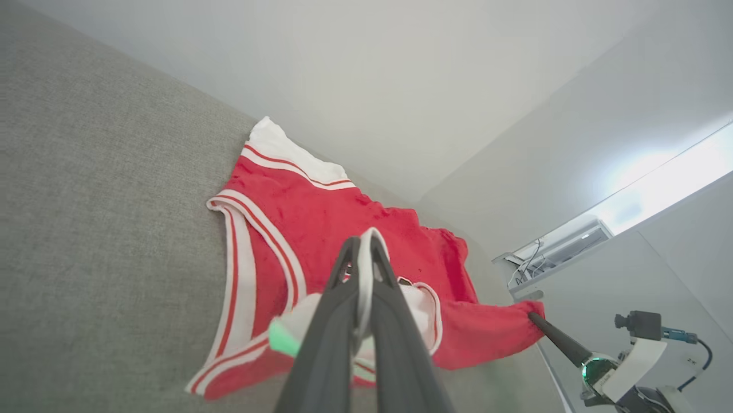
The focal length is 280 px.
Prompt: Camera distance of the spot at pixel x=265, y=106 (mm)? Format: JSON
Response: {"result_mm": 563}

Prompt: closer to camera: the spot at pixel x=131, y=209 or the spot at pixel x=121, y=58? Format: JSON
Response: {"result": "spot at pixel x=131, y=209"}

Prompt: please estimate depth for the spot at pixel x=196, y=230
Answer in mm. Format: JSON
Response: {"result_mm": 213}

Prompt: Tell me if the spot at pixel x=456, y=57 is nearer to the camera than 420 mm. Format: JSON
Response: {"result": false}

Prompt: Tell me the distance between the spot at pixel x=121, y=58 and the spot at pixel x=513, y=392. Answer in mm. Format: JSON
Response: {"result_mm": 646}

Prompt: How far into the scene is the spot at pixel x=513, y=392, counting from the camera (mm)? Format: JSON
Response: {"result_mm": 394}

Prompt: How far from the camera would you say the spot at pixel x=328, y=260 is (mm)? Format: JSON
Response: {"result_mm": 287}

